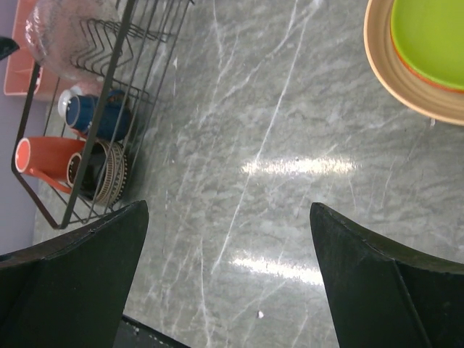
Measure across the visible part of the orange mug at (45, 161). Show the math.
Physical size ≈ 7.5 cm
Opposite edges: (40, 179), (53, 137)
Size in the image = √((53 − 40)² + (179 − 137)²) = 44 px
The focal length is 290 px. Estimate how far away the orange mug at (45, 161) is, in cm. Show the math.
Distance = focal length × physical size ÷ size in the image = 290 × 7.5 ÷ 44 = 49.4 cm
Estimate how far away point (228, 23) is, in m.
0.397
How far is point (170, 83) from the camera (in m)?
0.457
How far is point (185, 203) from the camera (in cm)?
41.2
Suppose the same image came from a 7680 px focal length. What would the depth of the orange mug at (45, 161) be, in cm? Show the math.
Distance = focal length × physical size ÷ size in the image = 7680 × 7.5 ÷ 44 = 1309.1 cm
